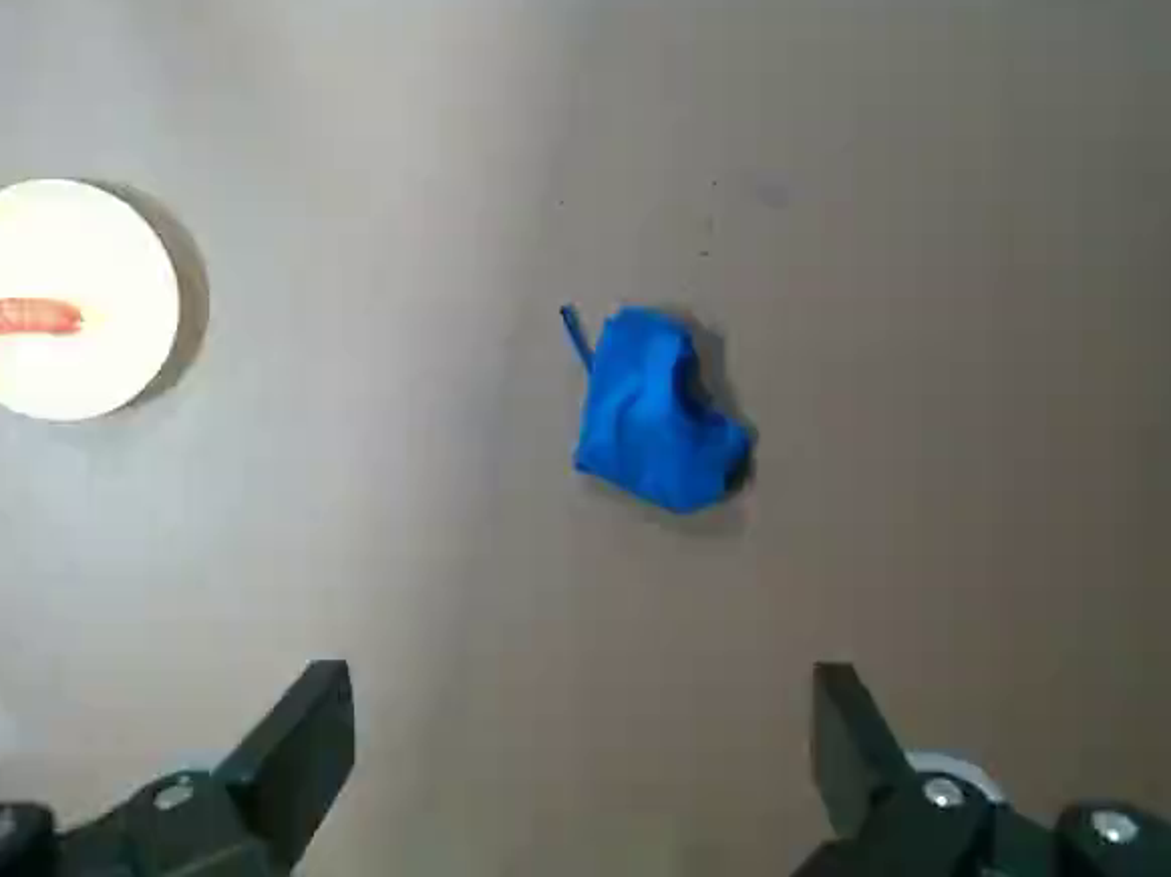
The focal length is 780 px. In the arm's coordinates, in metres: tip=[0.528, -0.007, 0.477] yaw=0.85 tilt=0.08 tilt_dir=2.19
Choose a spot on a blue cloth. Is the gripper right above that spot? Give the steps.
Blue cloth: at (671, 449)
Spot straight below the gripper: (611, 444)
Offset right in the picture ≈ 0.044 m
Offset up in the picture ≈ -0.004 m
Picture right, in the arm's axes = (cos(yaw), sin(yaw)) = (cos(0.85), sin(0.85)) = (0.660, 0.751)
Picture up, in the arm's axes = (-sin(yaw), cos(yaw)) = (-0.751, 0.660)
Move = offset right × picture right + offset up × picture up = 0.044 × (0.660, 0.751) + (-0.004) × (-0.751, 0.660) = (0.032, 0.030) m
New position = tip + move = (0.528, -0.007) + (0.032, 0.030) = (0.560, 0.023) m
Length of the move = √(0.032² + 0.030²) = 0.044 m
Lined up (within 0.02 m)? 0.044 ≥ 0.02, so no
